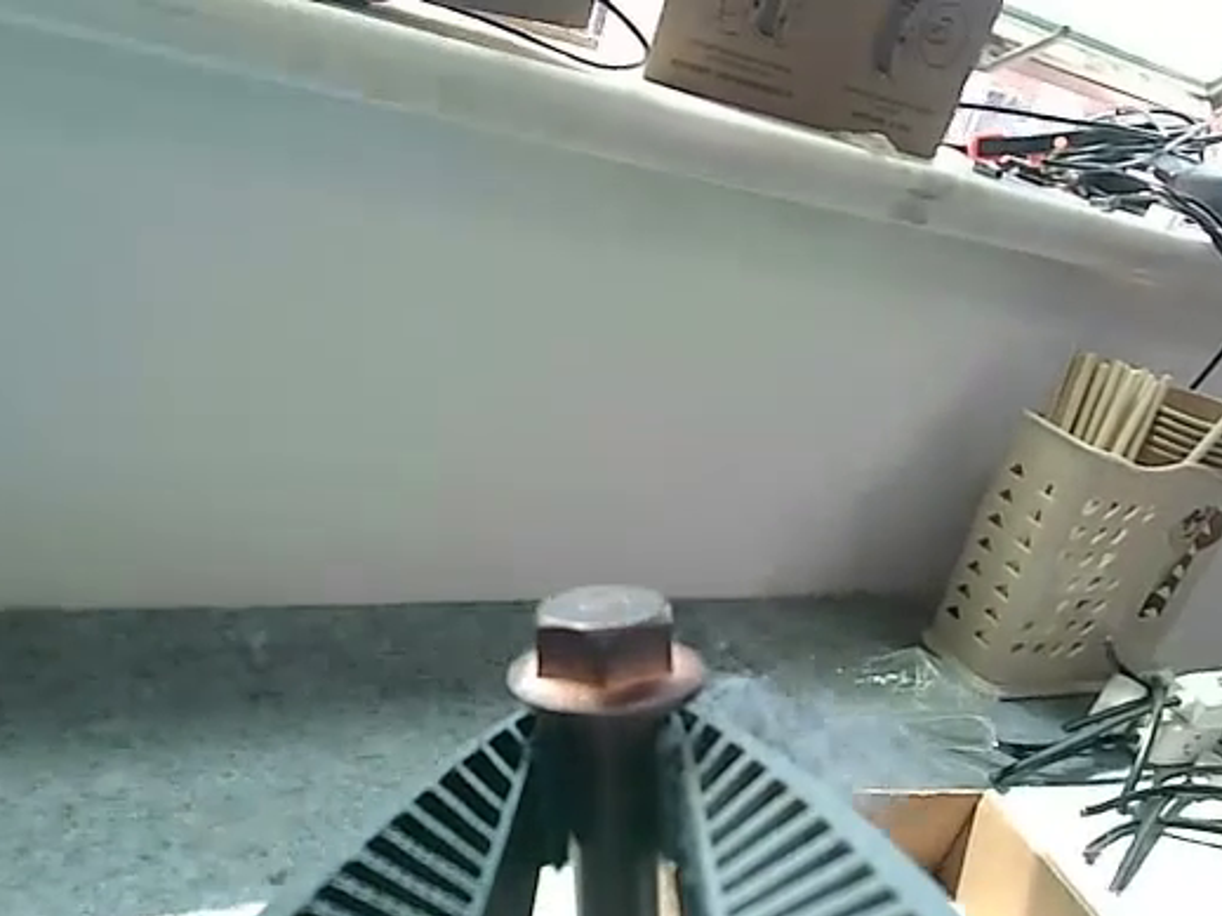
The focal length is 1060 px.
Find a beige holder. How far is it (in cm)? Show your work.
Location: (1088, 542)
Edges: (1021, 695), (1133, 464)
Span in pixels = √((1133 − 1021)² + (695 − 464)²) = 257 px
True span ≈ 15.6 cm
Distance from the camera = focal length × true span / span in pixels = 1060 × 15.6 / 257 = 64.3 cm
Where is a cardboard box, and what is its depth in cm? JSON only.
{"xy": [832, 64], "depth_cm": 52.0}
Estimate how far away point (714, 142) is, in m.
0.458
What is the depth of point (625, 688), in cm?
11.5
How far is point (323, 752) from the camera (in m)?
0.432
